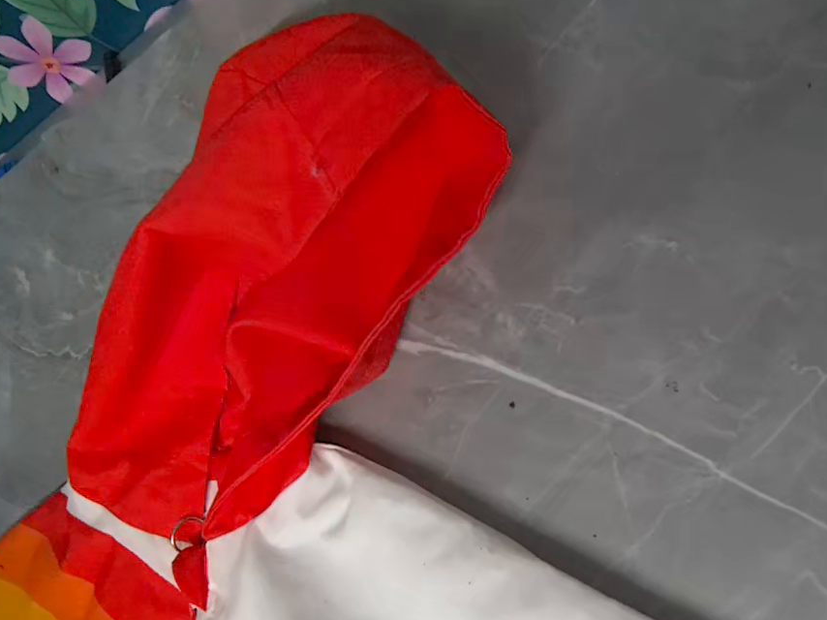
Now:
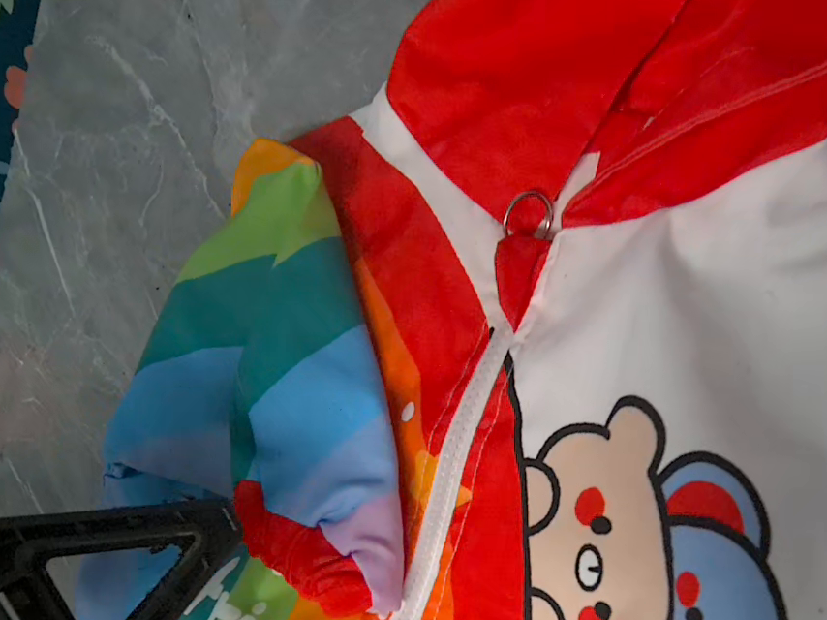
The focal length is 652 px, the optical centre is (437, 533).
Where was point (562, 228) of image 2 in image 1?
[208, 539]
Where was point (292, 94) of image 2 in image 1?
[21, 465]
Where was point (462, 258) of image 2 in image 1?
[159, 571]
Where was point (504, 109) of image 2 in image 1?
[148, 473]
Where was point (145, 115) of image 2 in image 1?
out of view
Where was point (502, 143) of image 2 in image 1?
[154, 494]
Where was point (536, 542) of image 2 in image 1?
out of view
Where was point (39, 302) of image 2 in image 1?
out of view
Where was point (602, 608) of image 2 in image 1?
out of view
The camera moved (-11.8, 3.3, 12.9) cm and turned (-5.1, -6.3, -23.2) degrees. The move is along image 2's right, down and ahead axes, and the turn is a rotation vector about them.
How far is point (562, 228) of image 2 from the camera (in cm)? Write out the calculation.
In image 1: (208, 539)
Lens distortion: small, but non-square pixels can throw off triangulation
Estimated depth ≈ 23.9 cm
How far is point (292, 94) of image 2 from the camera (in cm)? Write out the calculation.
In image 1: (21, 465)
Lens distortion: small, but non-square pixels can throw off triangulation
Estimated depth ≈ 35.3 cm
